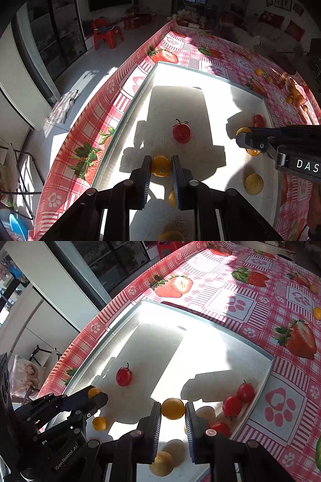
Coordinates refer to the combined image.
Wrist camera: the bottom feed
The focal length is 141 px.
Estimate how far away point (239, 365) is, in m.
0.153
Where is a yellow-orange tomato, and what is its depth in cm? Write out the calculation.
Pixel: (173, 408)
Opposite edges: (172, 397), (172, 420)
Size in the image = 420 − 397 = 23 px
Physical size ≈ 2.0 cm
Depth = focal length × physical size / size in the image = 141 × 2.0 / 23 = 12.3 cm
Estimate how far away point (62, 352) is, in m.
1.100
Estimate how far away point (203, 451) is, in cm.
6.8
